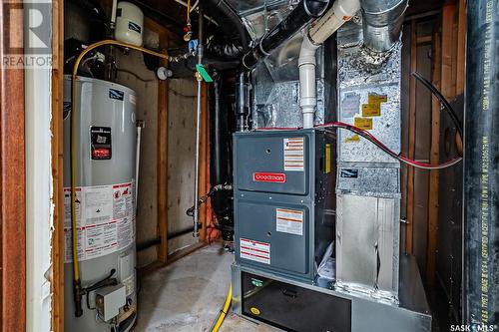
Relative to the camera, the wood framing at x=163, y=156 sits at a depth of 2.4 m.
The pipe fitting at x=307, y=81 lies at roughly 1.7 m from the camera.
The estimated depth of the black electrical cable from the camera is 1.5 m.
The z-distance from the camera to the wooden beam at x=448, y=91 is 1.9 m.
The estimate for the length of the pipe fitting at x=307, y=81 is 0.5 m.
